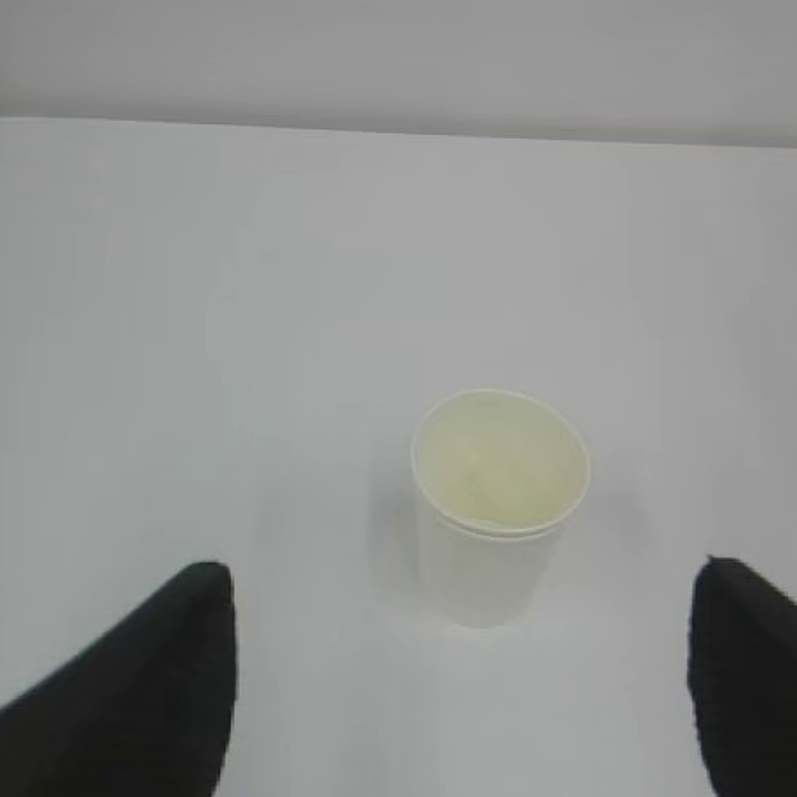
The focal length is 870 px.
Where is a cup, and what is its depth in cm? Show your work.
Location: (501, 465)
Opposite edges: (500, 391), (500, 622)
Size in the image = 622 - 391 = 231 px
Physical size ≈ 10.1 cm
Depth = focal length × physical size / size in the image = 870 × 10.1 / 231 = 38.0 cm
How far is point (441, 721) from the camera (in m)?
0.36
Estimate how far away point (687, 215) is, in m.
0.64
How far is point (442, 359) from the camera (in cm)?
51.0
